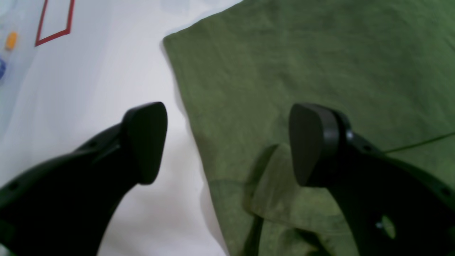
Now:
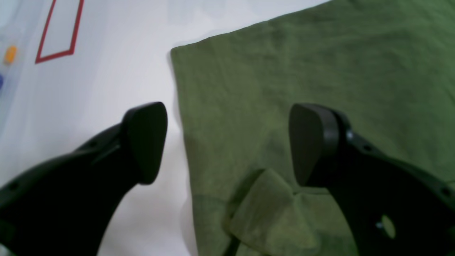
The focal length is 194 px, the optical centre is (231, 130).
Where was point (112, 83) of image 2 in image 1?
[109, 62]
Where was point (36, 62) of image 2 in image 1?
[36, 44]
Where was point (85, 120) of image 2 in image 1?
[86, 100]
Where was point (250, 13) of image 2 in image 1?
out of view
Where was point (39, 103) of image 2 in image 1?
[41, 87]
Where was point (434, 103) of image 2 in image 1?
[439, 57]
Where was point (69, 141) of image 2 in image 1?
[72, 122]
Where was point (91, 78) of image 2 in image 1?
[89, 59]
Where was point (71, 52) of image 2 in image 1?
[69, 31]
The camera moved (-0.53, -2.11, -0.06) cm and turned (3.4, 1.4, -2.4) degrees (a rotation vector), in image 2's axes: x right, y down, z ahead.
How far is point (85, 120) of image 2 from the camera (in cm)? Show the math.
In image 1: (86, 100)
Lens distortion: small
Without the rotation = (86, 100) rotated by (-3.4, -1.4, 2.4) degrees = (81, 105)
Parallax in y = 105 - 120 = -15 px
Pixels from centre = 105 - 130 = -25 px
Depth = (focal length · move down - pixels from centre · move ahead) / parallax = (194 · (-2.11) - (-25) · (-0.06)) / (-15) = (-409.34 - 1.5) / (-15) = -410.84 / (-15) = 27.4 cm
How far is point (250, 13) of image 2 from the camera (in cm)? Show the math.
In image 1: out of view, so can't triangulate
Depth ≈ 23.9 cm
